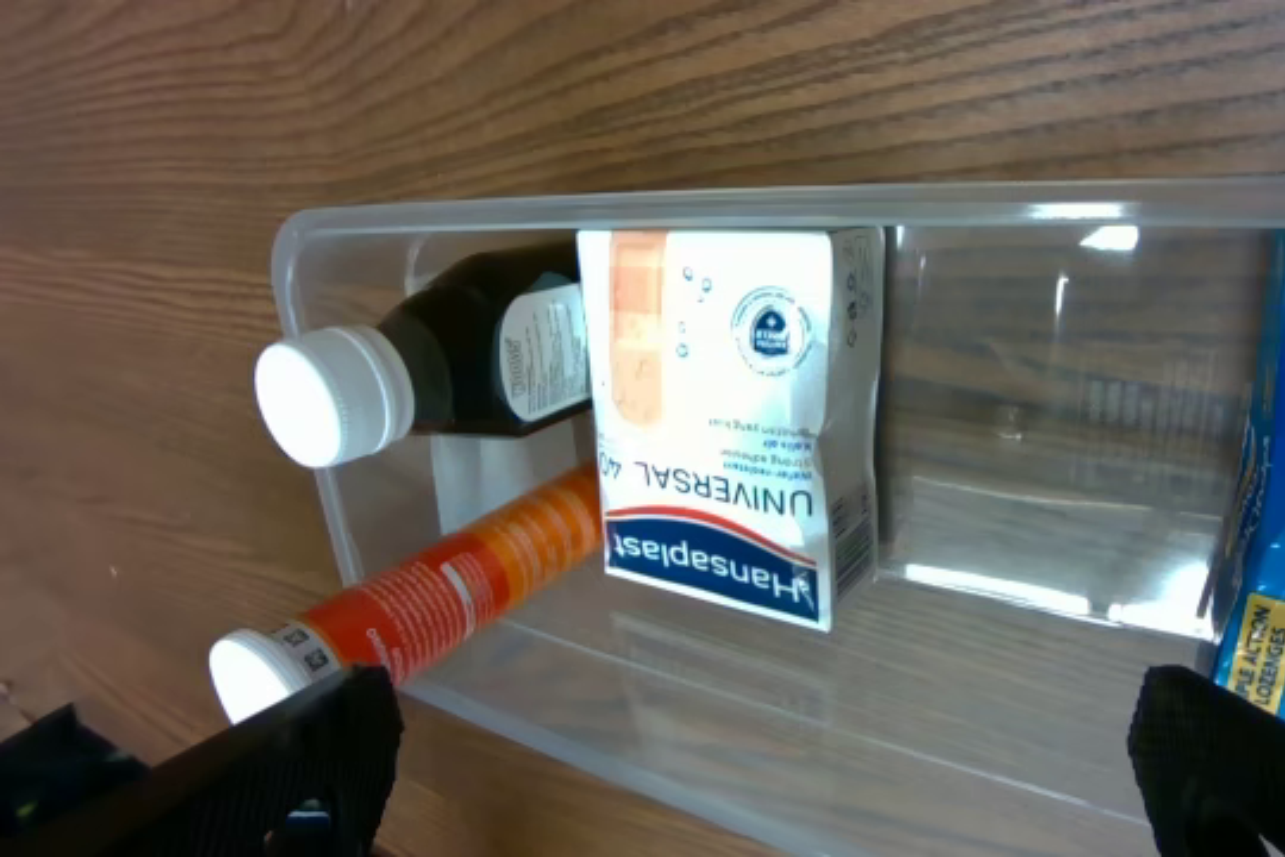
<question>The white cap at pixel column 329, row 372 less wide than 0.6 inches?
A: No
B: Yes</question>
<answer>A</answer>
<question>In this picture, how far from the camera is the white cap at pixel column 329, row 372?
A: 1.2 inches
B: 2.1 inches
C: 3.7 inches
D: 6.5 inches</question>
<answer>D</answer>
